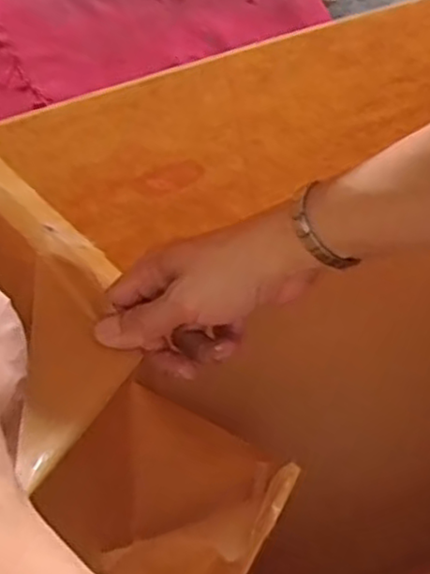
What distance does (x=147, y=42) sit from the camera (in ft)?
2.286

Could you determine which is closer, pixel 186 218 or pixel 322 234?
pixel 322 234

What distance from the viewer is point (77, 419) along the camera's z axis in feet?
1.196

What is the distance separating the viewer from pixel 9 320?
304mm

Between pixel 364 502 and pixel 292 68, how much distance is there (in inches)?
15.32

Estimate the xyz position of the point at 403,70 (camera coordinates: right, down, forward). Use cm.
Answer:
(11.6, -13.3, 39.9)

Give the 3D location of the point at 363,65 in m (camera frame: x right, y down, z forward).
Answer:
(0.087, -0.129, 0.381)

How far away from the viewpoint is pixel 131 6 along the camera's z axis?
2.339ft

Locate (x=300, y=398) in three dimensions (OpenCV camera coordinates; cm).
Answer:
(7.9, 10.0, 63.8)

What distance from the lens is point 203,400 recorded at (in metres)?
0.641

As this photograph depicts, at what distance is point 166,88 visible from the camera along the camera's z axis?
34.9cm

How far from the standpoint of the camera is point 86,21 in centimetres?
71.4

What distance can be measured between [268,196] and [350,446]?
24.1cm

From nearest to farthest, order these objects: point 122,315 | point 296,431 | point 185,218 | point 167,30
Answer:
point 122,315, point 185,218, point 296,431, point 167,30

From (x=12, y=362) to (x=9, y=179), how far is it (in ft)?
0.476

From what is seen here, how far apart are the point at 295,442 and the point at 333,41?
1.260 ft

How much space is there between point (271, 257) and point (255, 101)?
9.4 cm

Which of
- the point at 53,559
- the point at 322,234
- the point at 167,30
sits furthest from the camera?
the point at 167,30

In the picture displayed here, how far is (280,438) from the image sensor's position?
63.0cm

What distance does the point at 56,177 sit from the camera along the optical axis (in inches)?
16.12

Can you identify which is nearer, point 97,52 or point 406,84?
point 406,84

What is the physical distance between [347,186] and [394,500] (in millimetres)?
357

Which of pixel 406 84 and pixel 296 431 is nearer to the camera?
pixel 406 84
